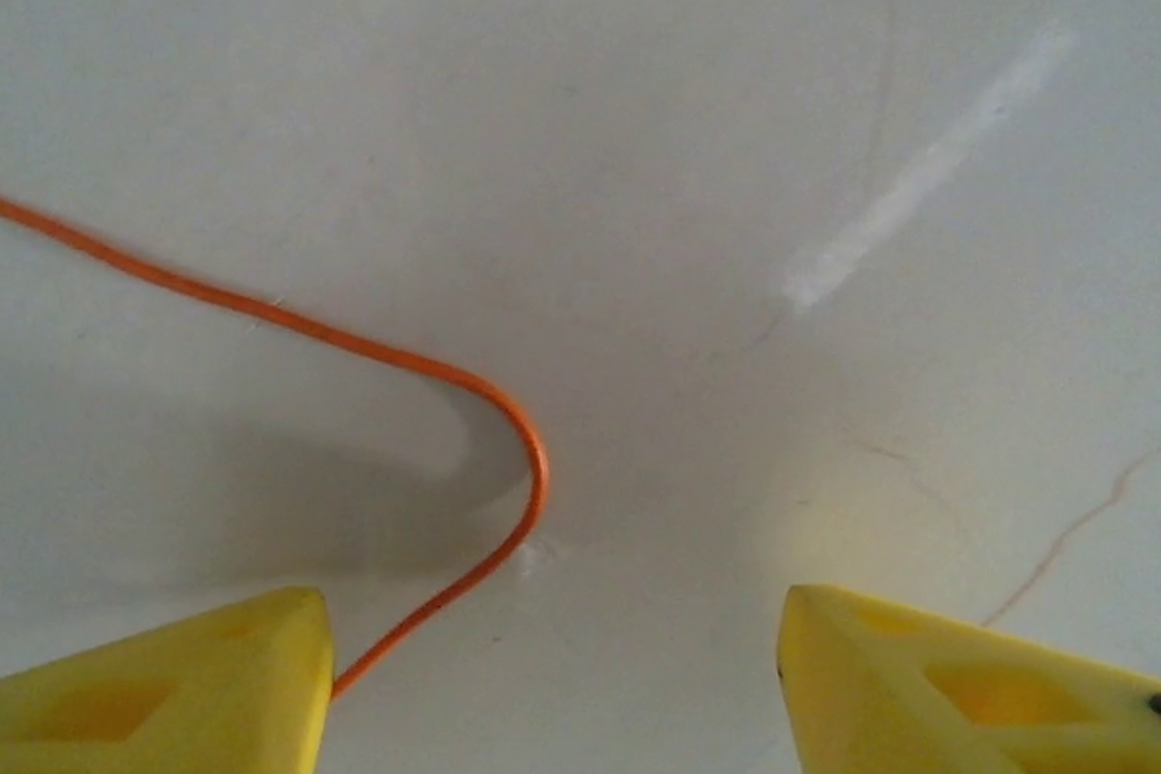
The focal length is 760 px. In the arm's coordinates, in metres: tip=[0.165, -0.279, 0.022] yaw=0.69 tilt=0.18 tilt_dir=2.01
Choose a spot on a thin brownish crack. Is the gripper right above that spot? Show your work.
Thin brownish crack: at (1055, 546)
Spot straight below the gripper: (552, 586)
Offset right in the image ≈ 0.069 m
Offset up in the image ≈ 0.003 m
Image right, in the arm's axes = (cos(yaw), sin(yaw)) = (cos(0.69), sin(0.69)) = (0.771, 0.637)
Image up, in the arm's axes = (-sin(yaw), cos(yaw)) = (-0.637, 0.771)
Move = offset right × image right + offset up × image up = 0.069 × (0.771, 0.637) + 0.003 × (-0.637, 0.771) = (0.051, 0.046) m
Goal = tip + move = (0.165, -0.279) + (0.051, 0.046) = (0.216, -0.233) m
Length of the move = √(0.051² + 0.046²) = 0.069 m
Lined up (within 0.02 m)? 0.069 ≥ 0.02, so no
